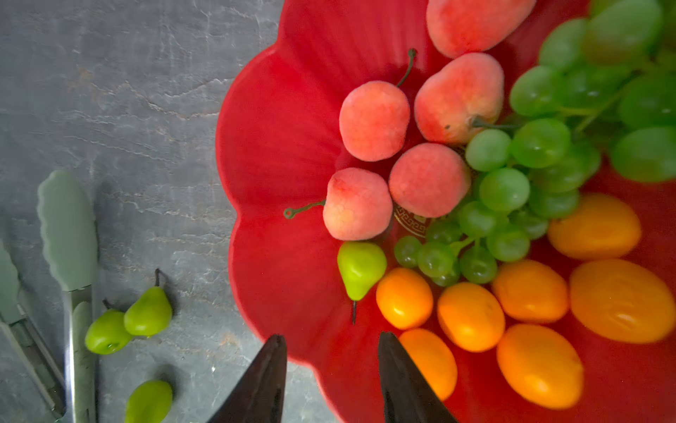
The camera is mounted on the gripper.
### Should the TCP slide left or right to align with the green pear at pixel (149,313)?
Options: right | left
left

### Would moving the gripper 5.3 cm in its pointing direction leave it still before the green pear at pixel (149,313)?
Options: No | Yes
Yes

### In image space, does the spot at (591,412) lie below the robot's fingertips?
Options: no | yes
yes

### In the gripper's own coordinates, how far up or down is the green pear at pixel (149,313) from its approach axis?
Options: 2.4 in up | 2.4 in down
2.4 in down

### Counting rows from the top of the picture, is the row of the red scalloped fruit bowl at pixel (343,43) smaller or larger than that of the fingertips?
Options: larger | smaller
smaller

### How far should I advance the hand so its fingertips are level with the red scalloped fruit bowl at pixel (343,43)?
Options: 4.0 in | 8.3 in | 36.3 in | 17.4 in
4.0 in

